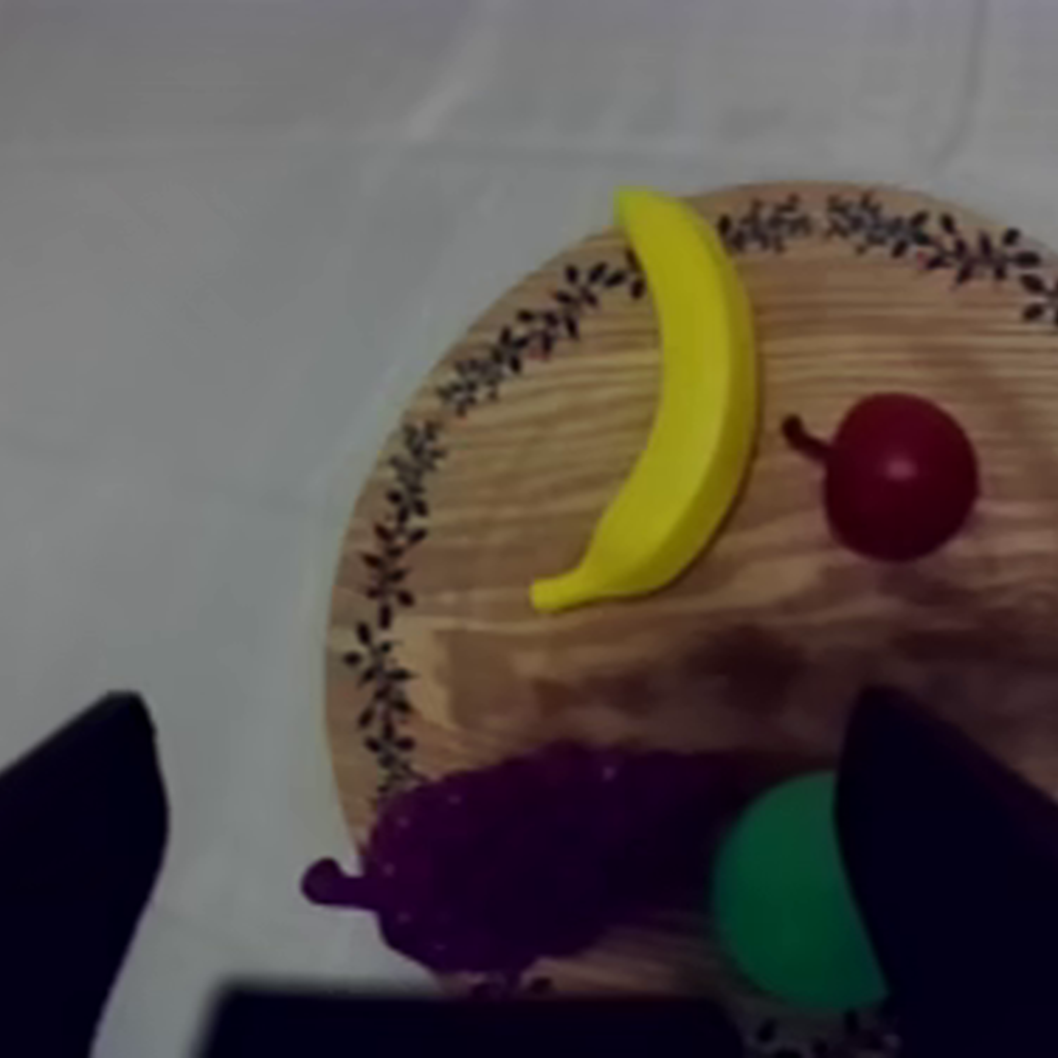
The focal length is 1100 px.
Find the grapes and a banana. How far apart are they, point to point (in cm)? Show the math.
Grapes: pixel (538, 848), depth ≈ 31.5 cm
Banana: pixel (671, 398), depth ≈ 33.7 cm
Gap across the image ≈ 14.1 cm
Depth gap = 33.7 - 31.5 = 2.2 cm
Total distance = √(gap across the image² + depth gap²) = √(14.1² + 2.2²) = 14.3 cm
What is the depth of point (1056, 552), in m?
0.305
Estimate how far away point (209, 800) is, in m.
0.400
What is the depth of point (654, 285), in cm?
35.3
